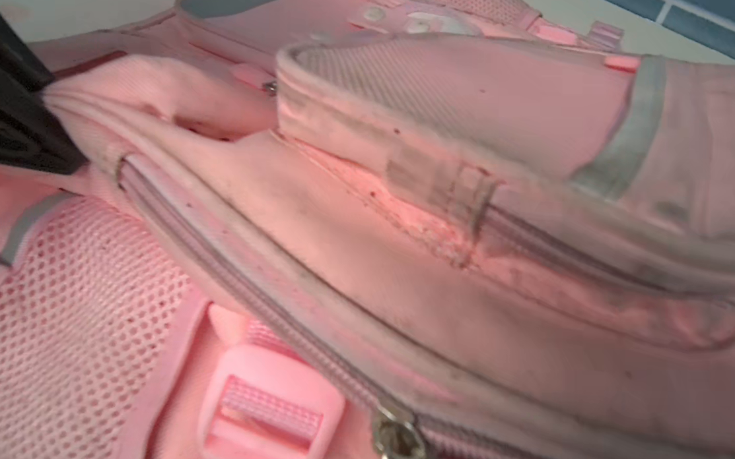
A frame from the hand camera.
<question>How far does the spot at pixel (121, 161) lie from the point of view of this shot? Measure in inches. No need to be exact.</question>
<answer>5 in.</answer>
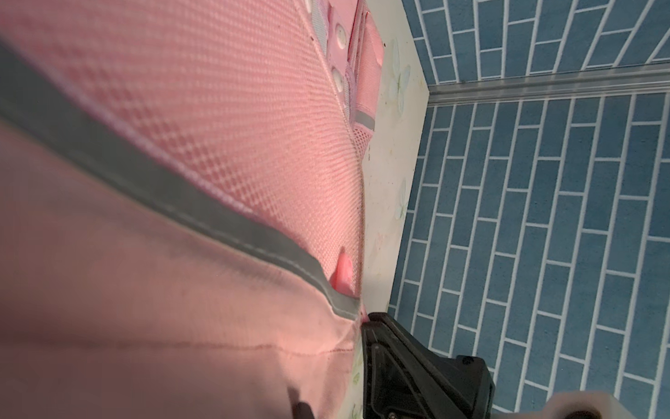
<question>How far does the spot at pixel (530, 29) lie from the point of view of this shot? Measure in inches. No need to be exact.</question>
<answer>24 in.</answer>
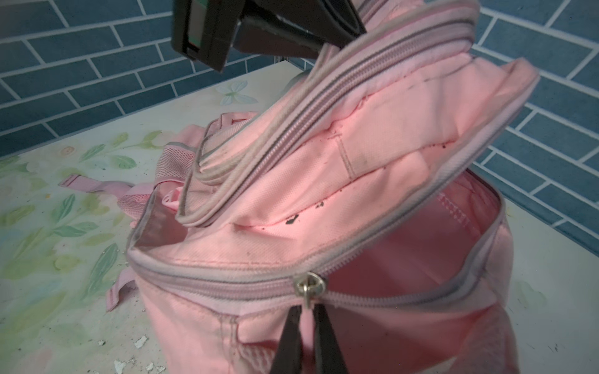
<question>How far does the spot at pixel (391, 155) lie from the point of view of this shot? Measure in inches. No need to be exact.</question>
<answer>5 in.</answer>
